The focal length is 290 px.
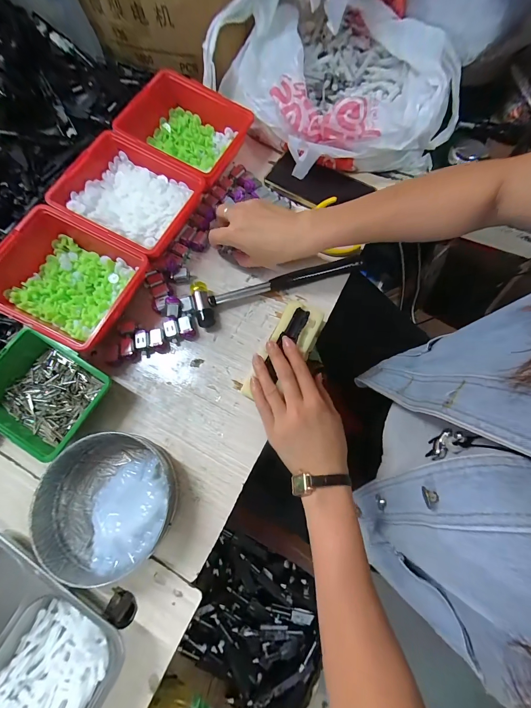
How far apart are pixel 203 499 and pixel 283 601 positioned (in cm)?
40.4

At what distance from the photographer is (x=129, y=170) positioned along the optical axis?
16.81 inches

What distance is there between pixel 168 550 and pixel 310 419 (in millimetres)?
211

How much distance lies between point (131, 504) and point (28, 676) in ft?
0.539

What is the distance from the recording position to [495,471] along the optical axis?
0.620 ft

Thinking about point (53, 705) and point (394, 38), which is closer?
point (53, 705)

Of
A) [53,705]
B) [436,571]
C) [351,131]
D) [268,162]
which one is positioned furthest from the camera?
[268,162]

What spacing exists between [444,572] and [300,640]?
49.8 centimetres

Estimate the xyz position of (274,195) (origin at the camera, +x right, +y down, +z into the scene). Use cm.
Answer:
(1.4, -24.5, 44.7)

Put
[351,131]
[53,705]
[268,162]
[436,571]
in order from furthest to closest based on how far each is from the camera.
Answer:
[268,162]
[351,131]
[53,705]
[436,571]

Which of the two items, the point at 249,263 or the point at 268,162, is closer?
the point at 249,263

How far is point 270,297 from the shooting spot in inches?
15.96

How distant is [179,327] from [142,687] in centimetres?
37.0

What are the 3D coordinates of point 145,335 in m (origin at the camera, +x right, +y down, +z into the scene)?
(-0.158, -0.025, 0.381)

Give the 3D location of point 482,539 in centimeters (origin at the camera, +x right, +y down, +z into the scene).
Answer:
(13.8, 11.8, 18.4)

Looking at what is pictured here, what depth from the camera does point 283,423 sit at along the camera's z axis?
306mm

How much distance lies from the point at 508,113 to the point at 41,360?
824 mm

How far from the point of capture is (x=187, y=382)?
0.371 metres

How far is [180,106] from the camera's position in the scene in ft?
1.591

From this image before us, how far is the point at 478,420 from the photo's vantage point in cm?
20.8

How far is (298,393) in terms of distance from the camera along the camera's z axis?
1.031 ft

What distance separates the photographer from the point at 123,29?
1.601 feet

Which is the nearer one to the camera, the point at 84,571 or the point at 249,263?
the point at 84,571
